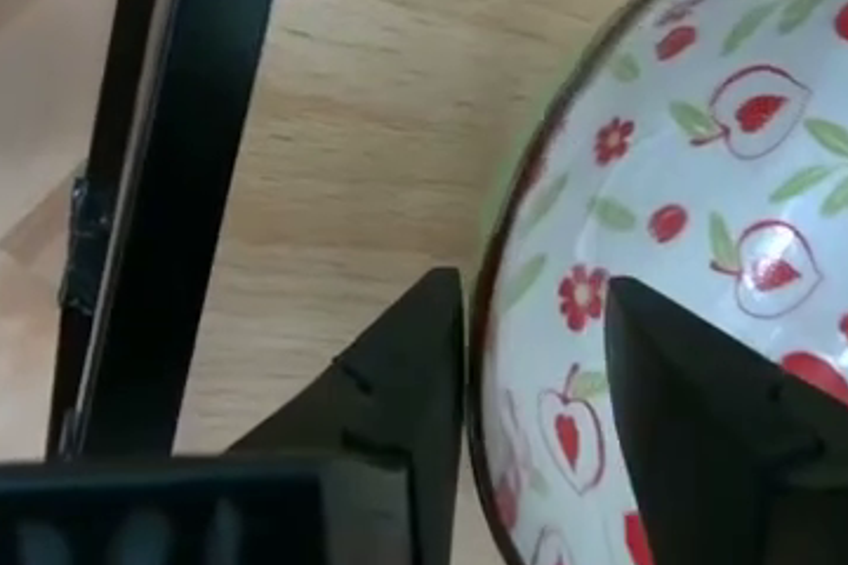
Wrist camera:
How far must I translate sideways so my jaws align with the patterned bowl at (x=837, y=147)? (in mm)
Right 62 mm
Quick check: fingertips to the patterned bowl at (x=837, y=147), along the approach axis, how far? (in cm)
4.8 cm
